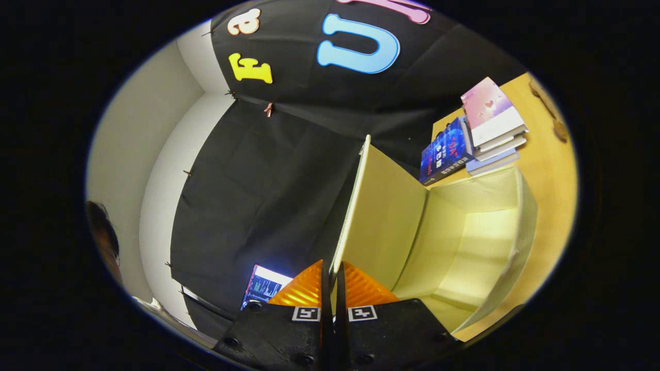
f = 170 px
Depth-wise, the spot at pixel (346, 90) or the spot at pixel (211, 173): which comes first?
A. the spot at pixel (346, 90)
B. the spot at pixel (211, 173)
A.
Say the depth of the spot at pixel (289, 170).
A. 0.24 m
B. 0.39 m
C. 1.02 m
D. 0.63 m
C.
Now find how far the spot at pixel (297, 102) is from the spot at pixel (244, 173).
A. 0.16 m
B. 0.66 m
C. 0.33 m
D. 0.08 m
B.
